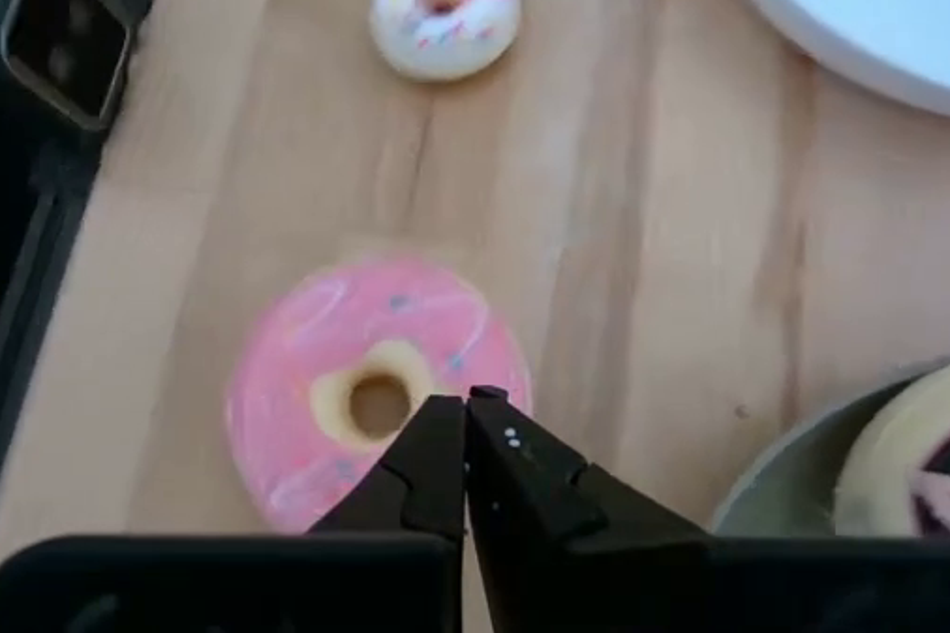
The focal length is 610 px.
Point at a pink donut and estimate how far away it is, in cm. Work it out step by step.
Pixel: (376, 318)
Endpoints: (231, 444), (486, 308)
Size in the image = √((486 − 231)² + (444 − 308)²) = 289 px
Real size ≈ 7.5 cm
Depth = focal length × real size ÷ size in the image = 610 × 7.5 ÷ 289 = 15.8 cm
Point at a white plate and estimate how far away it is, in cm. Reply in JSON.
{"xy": [894, 21], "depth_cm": 18.1}
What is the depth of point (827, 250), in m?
0.175
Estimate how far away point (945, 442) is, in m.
0.126
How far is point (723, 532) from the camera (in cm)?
15.1
